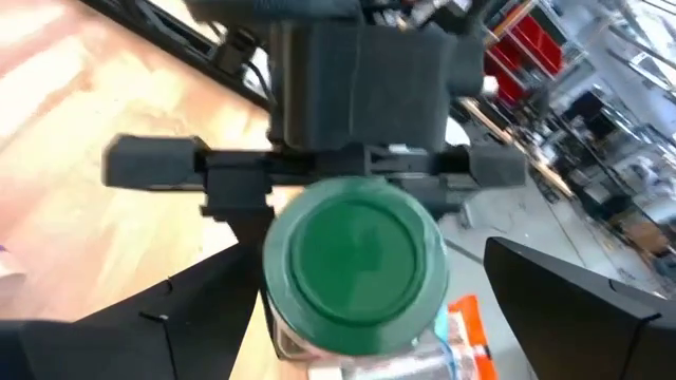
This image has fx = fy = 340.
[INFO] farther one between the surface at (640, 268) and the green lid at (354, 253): the surface at (640, 268)
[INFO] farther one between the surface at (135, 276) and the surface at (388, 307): the surface at (135, 276)
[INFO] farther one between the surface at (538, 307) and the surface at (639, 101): the surface at (639, 101)
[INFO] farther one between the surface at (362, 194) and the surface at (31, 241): the surface at (31, 241)
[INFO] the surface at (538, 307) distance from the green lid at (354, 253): 0.046 metres
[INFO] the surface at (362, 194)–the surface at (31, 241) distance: 0.318 metres
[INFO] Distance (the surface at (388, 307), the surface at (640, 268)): 6.039 metres
